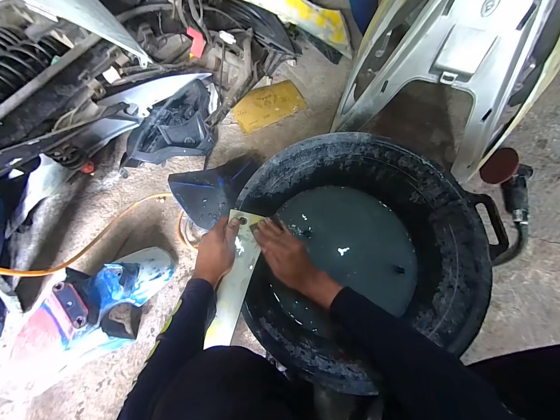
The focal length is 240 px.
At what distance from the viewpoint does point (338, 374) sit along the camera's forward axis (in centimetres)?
41.7

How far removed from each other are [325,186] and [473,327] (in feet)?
1.299

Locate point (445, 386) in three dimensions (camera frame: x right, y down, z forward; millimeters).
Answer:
(219, 234, 321)

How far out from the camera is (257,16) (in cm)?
71.4

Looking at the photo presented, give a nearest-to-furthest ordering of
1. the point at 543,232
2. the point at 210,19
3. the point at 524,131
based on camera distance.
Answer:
the point at 210,19 < the point at 543,232 < the point at 524,131

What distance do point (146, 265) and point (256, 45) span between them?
67.8cm

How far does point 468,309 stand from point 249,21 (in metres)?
0.858

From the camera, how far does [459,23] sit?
0.400 m

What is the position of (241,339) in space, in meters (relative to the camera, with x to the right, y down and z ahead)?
(-0.093, 0.314, 0.586)

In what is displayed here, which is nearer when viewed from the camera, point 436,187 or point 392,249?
point 436,187

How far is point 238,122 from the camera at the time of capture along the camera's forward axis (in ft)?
2.523

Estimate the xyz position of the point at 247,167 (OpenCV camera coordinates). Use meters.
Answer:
(-0.090, -0.117, 0.668)

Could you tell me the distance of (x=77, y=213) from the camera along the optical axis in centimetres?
71.4

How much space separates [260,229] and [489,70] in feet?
1.630

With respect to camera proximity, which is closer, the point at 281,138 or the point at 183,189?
the point at 183,189

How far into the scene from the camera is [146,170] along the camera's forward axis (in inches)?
29.53

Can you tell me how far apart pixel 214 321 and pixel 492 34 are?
675 millimetres

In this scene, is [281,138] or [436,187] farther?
[281,138]

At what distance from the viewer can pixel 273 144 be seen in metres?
0.754

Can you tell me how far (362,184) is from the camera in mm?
593

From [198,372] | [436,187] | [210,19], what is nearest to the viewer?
[198,372]

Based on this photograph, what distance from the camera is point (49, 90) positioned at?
36.5 cm

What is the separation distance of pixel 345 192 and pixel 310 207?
0.099m
